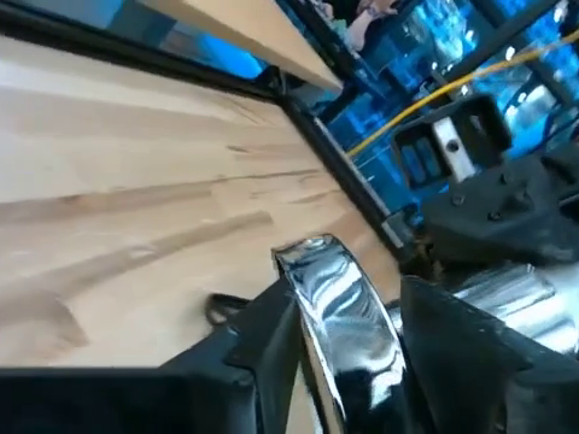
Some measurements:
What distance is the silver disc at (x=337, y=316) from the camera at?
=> 3.7 inches
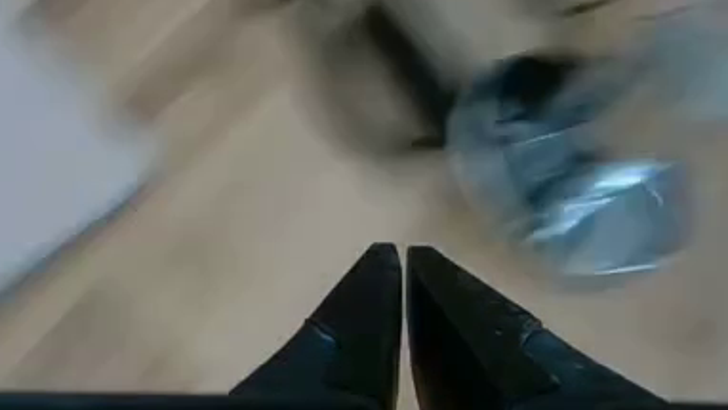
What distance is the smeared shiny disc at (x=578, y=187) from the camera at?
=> 10.5 inches
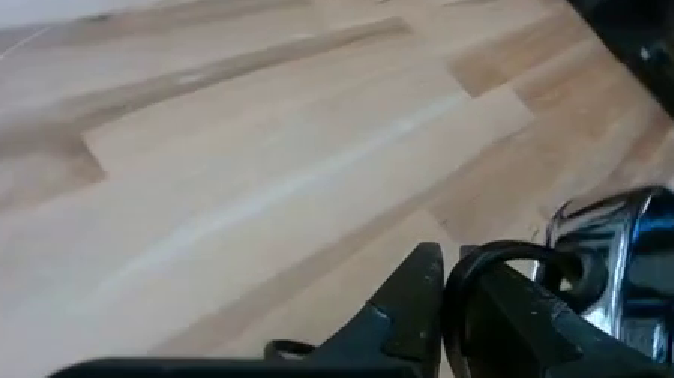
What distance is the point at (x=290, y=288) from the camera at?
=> 9.1 inches
